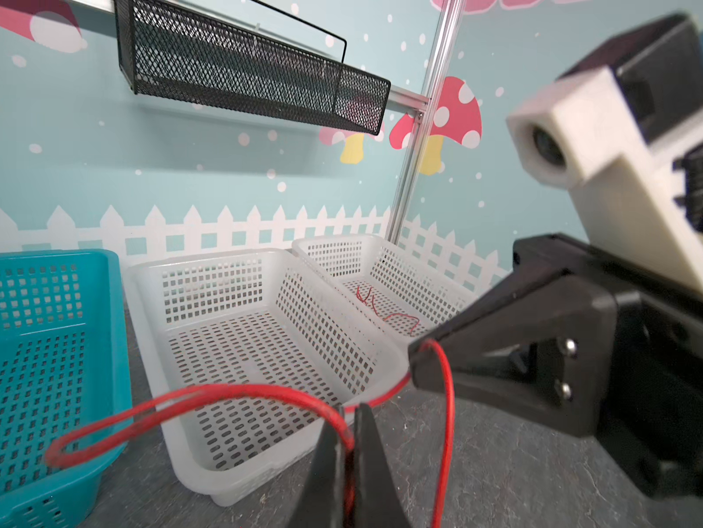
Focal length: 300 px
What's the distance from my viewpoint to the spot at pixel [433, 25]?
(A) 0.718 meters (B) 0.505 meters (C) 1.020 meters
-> A
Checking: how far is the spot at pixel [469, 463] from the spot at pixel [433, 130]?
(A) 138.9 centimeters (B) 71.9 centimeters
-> B
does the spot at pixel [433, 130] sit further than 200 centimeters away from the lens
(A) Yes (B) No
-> B
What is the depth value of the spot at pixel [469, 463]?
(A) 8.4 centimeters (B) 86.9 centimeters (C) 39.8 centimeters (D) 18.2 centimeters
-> C
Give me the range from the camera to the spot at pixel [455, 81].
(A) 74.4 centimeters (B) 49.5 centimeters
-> A
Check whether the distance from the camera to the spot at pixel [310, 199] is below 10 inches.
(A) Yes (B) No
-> B
